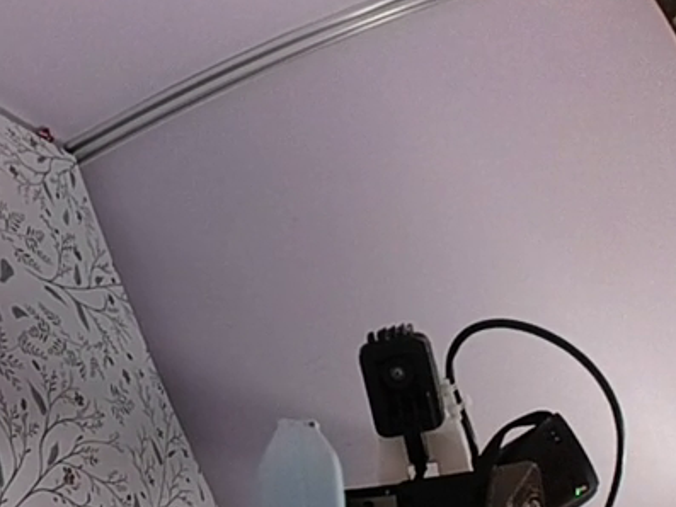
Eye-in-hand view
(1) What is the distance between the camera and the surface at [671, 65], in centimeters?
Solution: The camera is 80 cm from the surface at [671, 65].
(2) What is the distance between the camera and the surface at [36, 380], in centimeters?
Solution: The camera is 42 cm from the surface at [36, 380].
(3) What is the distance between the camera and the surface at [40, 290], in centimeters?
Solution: The camera is 49 cm from the surface at [40, 290].
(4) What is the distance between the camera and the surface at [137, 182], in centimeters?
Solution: The camera is 78 cm from the surface at [137, 182].
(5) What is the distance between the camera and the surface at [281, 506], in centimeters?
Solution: The camera is 7 cm from the surface at [281, 506].
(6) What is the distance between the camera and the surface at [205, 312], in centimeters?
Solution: The camera is 76 cm from the surface at [205, 312].
